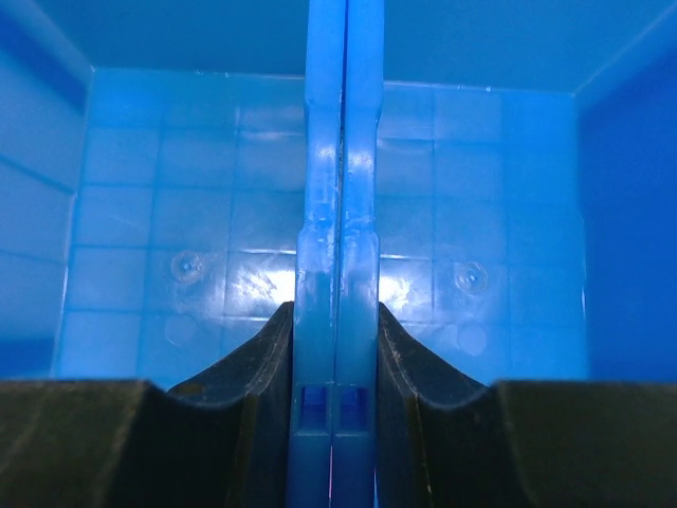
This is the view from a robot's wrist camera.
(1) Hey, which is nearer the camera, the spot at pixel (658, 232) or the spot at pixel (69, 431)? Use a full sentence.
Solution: Of the spot at pixel (658, 232) and the spot at pixel (69, 431), the shallower in depth is the spot at pixel (69, 431).
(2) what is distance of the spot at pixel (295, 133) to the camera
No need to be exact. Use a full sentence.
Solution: The spot at pixel (295, 133) lies at roughly 232 mm from the camera.
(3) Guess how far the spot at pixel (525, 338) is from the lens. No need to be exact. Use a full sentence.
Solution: In this image, the depth of the spot at pixel (525, 338) is roughly 220 mm.
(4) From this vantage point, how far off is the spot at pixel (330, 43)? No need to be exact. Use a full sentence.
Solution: The image puts the spot at pixel (330, 43) at a depth of 126 mm.
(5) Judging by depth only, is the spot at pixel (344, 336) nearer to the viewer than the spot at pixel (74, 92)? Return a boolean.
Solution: True
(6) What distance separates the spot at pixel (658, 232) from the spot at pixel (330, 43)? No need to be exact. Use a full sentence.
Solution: A string stretched from the spot at pixel (658, 232) to the spot at pixel (330, 43) would measure 169 mm.
